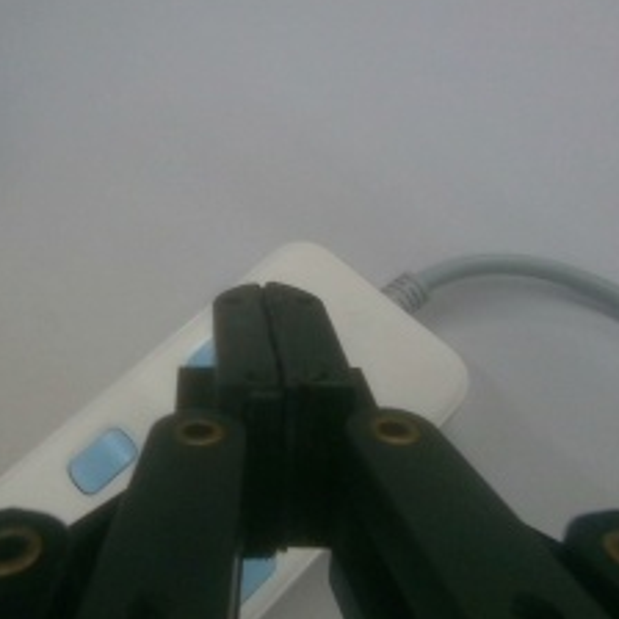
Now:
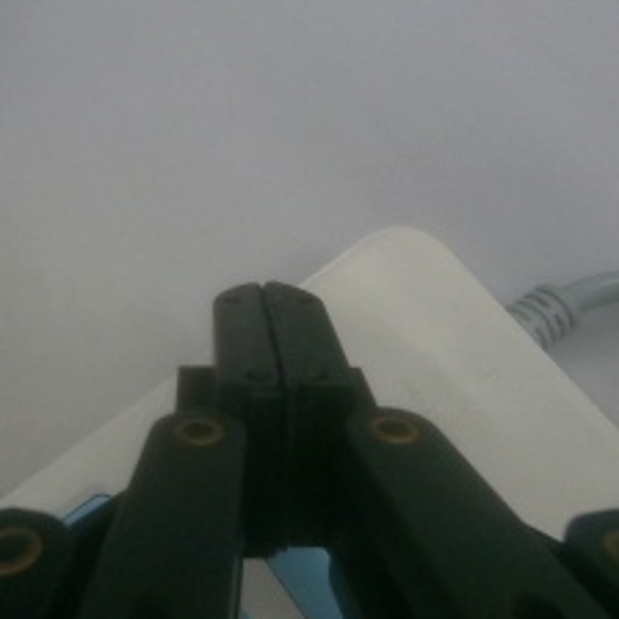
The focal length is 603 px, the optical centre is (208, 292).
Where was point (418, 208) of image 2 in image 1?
[322, 240]
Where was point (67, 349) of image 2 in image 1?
[79, 362]
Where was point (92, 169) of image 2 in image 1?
[87, 239]
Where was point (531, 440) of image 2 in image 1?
[397, 362]
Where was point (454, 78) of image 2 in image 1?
[338, 152]
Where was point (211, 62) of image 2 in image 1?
[166, 159]
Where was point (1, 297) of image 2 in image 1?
[28, 332]
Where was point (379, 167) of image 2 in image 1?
[292, 216]
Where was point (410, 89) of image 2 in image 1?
[308, 163]
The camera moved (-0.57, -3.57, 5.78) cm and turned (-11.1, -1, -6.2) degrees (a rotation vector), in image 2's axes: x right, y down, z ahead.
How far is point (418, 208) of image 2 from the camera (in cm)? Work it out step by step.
In image 1: (322, 240)
Lens distortion: small
Corrected for the turn = (322, 240) rotated by (11.1, 1, 6.2) degrees = (349, 133)
Parallax in y = 133 - 208 = -75 px
Pixels from centre = 133 - 292 = -159 px
Depth = (focal length * move down - pixels from centre * move ahead) / parallax = (603 * (-3.57) - (-159) * 5.78) / (-75) = (-2152.71 - (-919.02)) / (-75) = -1233.69 / (-75) = 16.4 cm
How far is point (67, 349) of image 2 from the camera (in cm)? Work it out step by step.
In image 1: (79, 362)
Lens distortion: small
Corrected for the turn = (79, 362) rotated by (11.1, 1, 6.2) degrees = (90, 231)
Parallax in y = 231 - 349 = -118 px
Pixels from centre = 231 - 292 = -61 px
Depth = (focal length * move down - pixels from centre * move ahead) / parallax = (603 * (-3.57) - (-61) * 5.78) / (-118) = (-2152.71 - (-352.58)) / (-118) = -1800.13 / (-118) = 15.3 cm
